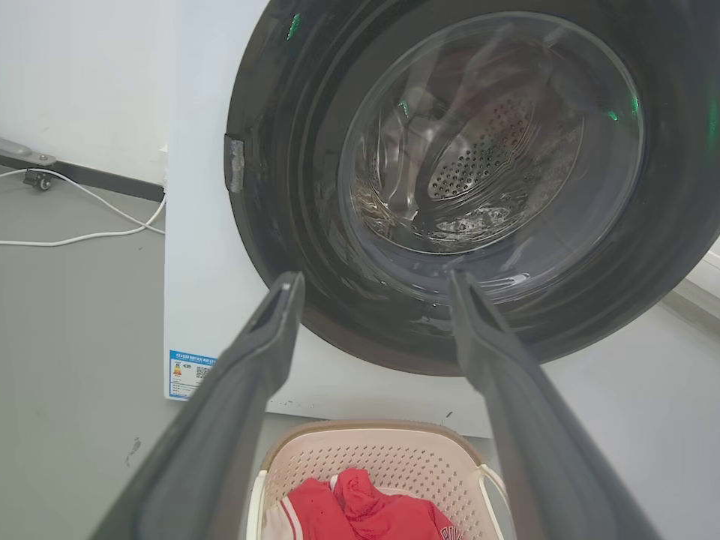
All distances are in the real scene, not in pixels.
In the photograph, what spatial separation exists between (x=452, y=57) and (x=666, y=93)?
0.637ft

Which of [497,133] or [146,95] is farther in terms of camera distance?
[146,95]

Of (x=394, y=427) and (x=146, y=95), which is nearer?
(x=394, y=427)

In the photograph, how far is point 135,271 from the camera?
83.8 centimetres

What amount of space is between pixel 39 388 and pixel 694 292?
88.82 inches

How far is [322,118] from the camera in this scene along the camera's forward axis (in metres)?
0.321

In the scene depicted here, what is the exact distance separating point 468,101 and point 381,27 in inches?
4.90

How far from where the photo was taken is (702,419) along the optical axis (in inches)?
37.24

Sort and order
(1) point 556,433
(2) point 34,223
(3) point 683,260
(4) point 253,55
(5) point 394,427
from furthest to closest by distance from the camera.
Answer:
(2) point 34,223, (5) point 394,427, (3) point 683,260, (4) point 253,55, (1) point 556,433

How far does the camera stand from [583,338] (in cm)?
44.3

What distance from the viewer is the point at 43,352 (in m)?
0.639

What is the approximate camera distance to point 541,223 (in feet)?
1.453

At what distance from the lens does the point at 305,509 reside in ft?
1.685

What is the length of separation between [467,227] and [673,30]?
0.266m

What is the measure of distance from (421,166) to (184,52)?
24.6 cm

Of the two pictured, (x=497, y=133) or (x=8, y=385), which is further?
(x=8, y=385)

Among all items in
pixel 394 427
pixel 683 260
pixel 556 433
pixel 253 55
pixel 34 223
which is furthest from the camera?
pixel 34 223

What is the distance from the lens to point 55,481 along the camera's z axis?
0.502 m

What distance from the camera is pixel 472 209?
0.443 m

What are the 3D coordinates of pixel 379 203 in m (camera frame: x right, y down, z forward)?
(0.023, -0.078, 0.426)

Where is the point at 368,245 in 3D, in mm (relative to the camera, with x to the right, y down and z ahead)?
(10, -29, 430)

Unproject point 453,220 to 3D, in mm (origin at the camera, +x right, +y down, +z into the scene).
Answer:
(116, -63, 451)

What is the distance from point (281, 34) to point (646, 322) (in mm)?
1533
